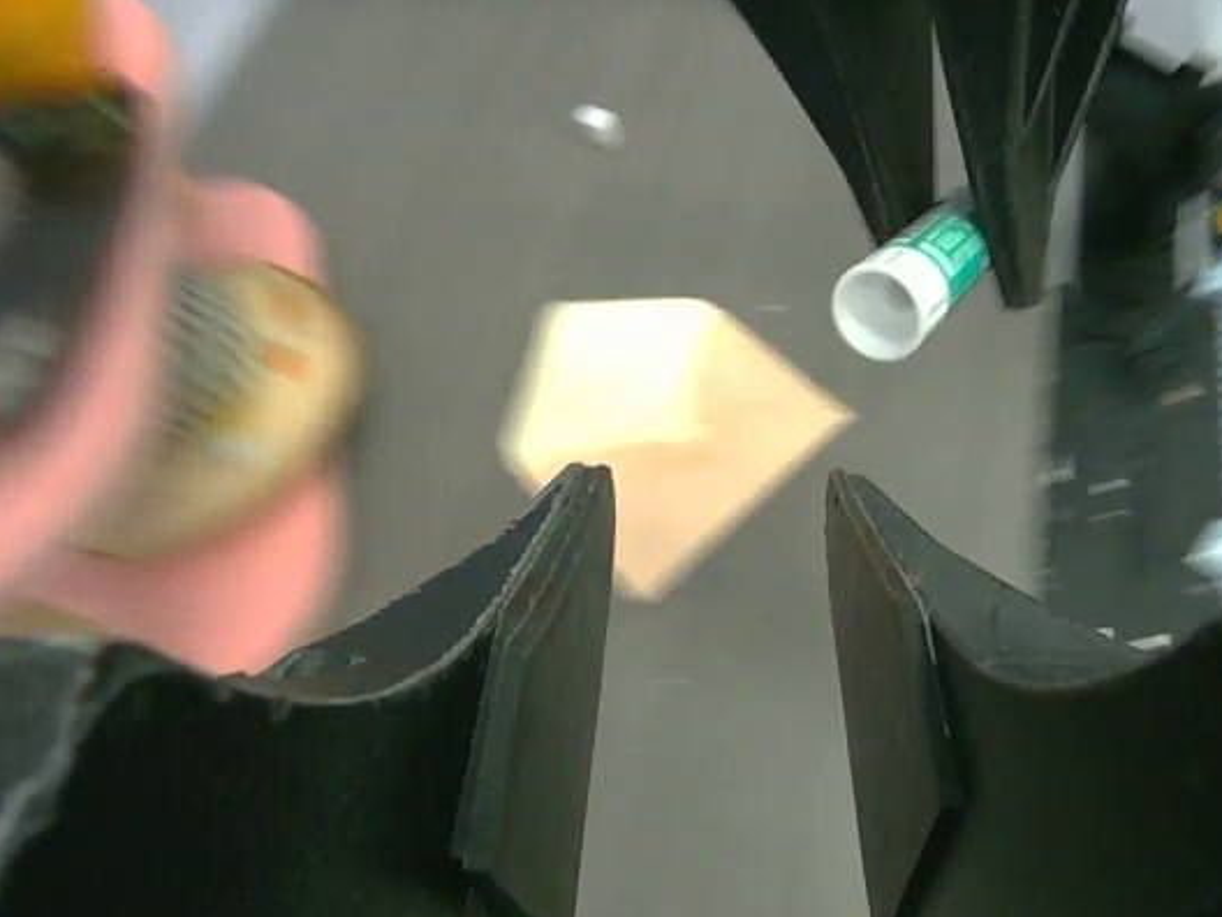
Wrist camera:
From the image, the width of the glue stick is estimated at 17 millimeters.
